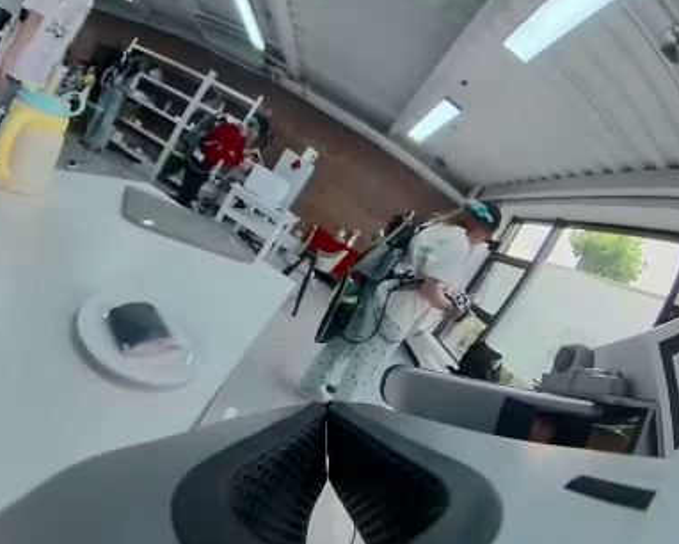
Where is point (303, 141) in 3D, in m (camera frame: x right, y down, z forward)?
(-0.561, -2.053, 3.920)

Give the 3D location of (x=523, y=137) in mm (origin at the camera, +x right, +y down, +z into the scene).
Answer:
(2029, -1457, 2446)

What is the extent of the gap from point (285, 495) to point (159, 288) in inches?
15.42

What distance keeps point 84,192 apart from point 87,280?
32.3 centimetres

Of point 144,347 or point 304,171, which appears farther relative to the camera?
point 304,171

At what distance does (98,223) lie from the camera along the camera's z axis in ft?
1.252

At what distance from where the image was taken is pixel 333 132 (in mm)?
3977

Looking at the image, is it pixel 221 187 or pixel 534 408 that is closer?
pixel 534 408

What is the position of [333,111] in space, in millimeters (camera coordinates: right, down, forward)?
(-81, -2520, 3811)

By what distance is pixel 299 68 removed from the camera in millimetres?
3490

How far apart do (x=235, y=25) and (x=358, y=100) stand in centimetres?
216.4

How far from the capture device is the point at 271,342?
1.944 metres

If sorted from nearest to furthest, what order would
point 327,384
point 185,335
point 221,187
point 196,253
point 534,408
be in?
1. point 534,408
2. point 185,335
3. point 196,253
4. point 327,384
5. point 221,187

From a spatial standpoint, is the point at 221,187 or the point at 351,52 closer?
the point at 351,52

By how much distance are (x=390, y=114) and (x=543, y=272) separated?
3059 millimetres

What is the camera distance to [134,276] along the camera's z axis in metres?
0.341

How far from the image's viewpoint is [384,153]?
415.2 centimetres

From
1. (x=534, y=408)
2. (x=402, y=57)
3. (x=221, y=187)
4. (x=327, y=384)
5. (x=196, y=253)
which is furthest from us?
(x=221, y=187)

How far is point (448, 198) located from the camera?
441.3cm

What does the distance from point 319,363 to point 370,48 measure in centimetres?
320.3

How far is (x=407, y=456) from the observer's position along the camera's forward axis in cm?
6.2

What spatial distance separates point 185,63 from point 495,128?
475.6cm

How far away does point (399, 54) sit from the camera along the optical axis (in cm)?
233.0
